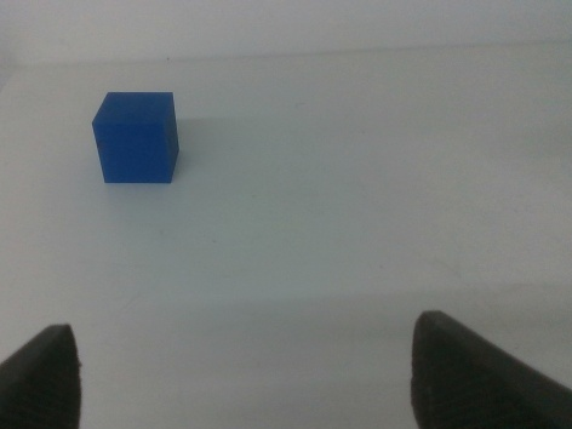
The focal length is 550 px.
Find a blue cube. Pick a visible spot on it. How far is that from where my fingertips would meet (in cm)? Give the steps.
Where the fingertips would meet: pixel (250, 361), depth: about 11.9 cm
Blue cube: pixel (133, 123), depth: about 36.4 cm
Forward = object depth - fingertip depth = 36.4 - 11.9 = 24.5 cm
Right of the fingertips: about -6.9 cm
Down from the fingertips: about -9.4 cm
Distance = sqrt(forward^2 + right^2 + down^2) = sqrt(24.5^2 + (-6.9)^2 + (-9.4)^2) = 27.1 cm
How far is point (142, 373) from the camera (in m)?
0.266
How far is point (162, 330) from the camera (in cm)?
28.7
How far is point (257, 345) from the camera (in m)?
0.277
